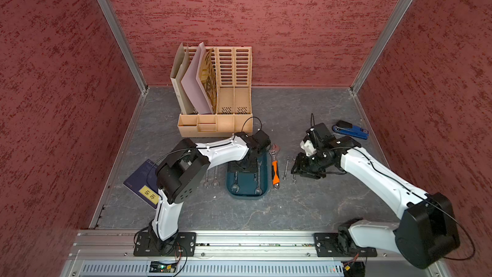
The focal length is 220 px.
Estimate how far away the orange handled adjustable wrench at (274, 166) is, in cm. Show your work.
Endpoints: (273, 144), (275, 189)
Actual size ≈ 19.3 cm
Apparent size = √((275 − 273)² + (189 − 144)²) = 45 px
Depth = focal length × actual size ÷ apparent size = 220 × 19.3 ÷ 45 = 94.4 cm
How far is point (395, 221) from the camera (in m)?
0.816
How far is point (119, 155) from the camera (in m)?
1.017
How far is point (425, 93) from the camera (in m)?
0.806
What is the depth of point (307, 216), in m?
0.818
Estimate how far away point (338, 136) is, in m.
1.044
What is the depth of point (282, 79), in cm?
122.7
